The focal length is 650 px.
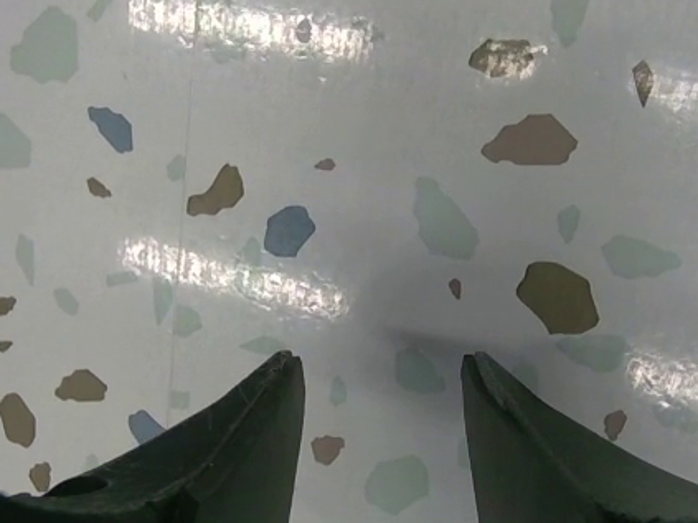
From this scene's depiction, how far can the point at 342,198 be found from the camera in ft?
0.547

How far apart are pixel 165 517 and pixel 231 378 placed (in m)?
0.129

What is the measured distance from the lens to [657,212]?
145 mm

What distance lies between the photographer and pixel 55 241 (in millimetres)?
196

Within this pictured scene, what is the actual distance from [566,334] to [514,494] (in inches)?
2.87

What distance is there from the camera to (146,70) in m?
0.176

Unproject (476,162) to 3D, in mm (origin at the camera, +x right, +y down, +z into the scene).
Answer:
(30, -24, 155)

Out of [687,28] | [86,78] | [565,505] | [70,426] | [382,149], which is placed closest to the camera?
[565,505]

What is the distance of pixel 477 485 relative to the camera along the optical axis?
13.1 cm

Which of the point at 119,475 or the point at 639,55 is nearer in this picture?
the point at 119,475

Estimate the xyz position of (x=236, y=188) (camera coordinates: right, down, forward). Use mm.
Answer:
(-30, -19, 175)

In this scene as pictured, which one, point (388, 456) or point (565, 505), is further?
point (388, 456)

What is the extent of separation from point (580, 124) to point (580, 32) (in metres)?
0.020

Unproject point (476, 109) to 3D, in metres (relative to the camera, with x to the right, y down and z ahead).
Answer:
(0.030, -0.036, 0.152)

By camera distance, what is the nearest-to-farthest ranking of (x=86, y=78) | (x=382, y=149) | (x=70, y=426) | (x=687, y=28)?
(x=687, y=28)
(x=382, y=149)
(x=86, y=78)
(x=70, y=426)

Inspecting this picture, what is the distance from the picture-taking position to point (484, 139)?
0.153 meters

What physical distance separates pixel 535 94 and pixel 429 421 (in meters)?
0.088

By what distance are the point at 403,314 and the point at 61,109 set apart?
0.111 metres

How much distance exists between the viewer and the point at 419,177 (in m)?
0.160

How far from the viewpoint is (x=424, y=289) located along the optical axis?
16.5 centimetres

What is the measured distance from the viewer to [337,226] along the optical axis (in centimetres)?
16.9

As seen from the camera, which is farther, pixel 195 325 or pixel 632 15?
pixel 195 325
